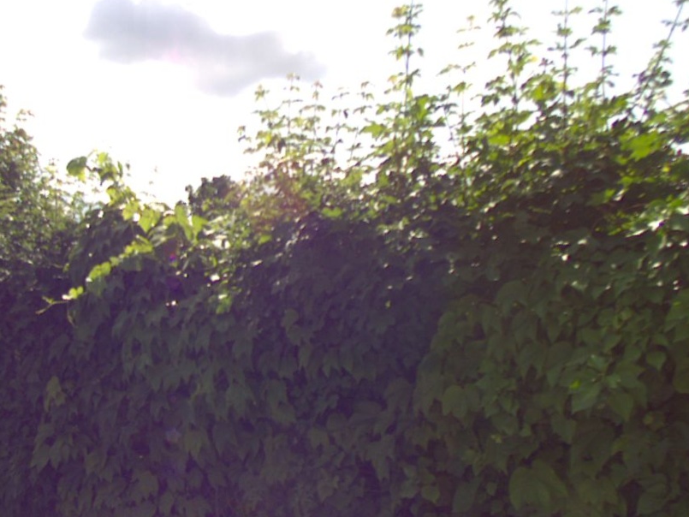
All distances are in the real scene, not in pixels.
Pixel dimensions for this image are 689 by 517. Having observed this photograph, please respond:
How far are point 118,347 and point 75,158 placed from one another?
3.38ft

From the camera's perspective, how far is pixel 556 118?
10.1 ft

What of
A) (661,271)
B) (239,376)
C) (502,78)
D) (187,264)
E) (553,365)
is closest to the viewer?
(661,271)

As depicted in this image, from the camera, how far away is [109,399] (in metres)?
3.77

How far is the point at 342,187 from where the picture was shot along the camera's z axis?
304cm

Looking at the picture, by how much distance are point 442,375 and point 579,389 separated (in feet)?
1.90

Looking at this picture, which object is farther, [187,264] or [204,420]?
[187,264]

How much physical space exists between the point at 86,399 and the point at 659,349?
2.59 m

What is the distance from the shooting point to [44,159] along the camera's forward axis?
4508mm

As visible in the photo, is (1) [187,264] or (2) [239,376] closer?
(2) [239,376]

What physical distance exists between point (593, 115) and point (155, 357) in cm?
196

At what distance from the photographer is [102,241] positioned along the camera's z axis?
401 cm

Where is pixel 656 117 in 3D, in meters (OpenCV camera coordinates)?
(0.88, -0.39, 2.78)

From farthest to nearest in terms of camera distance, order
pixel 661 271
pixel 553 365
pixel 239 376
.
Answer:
1. pixel 239 376
2. pixel 553 365
3. pixel 661 271

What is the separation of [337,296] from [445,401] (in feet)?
1.65

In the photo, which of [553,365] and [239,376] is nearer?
[553,365]

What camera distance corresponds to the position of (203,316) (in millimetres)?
3511

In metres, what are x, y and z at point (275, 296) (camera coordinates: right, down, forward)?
(-0.27, 0.14, 3.28)

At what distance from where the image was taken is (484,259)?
109 inches

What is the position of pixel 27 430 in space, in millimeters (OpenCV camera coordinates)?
(-1733, 917, 4443)

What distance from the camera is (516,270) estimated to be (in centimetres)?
265

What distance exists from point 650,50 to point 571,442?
3.41 ft

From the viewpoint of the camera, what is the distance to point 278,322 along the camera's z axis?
126 inches
